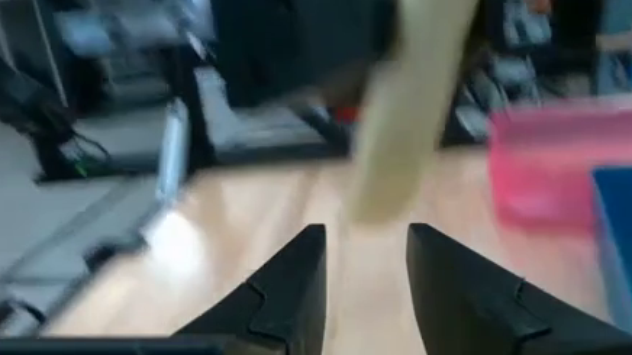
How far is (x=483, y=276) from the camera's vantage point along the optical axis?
0.253 feet

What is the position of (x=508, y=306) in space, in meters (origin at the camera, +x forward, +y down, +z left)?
(0.067, 0.018, -0.027)

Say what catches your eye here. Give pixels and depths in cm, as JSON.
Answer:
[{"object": "pale handle", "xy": [422, 60], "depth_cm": 9.8}]

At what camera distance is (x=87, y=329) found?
1.207ft

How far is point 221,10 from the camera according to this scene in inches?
5.03

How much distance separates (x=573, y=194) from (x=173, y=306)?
0.347m

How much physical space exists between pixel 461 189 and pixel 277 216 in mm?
204

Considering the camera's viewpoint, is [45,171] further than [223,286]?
Yes

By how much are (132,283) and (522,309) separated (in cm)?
41.4

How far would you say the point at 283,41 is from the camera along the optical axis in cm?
11.9

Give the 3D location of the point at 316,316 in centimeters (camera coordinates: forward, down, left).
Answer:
(8.1, 2.4, 0.0)

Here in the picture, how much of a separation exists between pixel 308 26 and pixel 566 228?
0.383 m

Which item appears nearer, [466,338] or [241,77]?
[466,338]

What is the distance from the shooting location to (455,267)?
3.17 inches

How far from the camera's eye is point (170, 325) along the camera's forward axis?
14.15 inches

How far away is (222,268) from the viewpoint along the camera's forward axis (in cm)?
42.8

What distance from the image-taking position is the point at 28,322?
0.381m

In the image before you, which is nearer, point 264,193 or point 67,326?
point 67,326
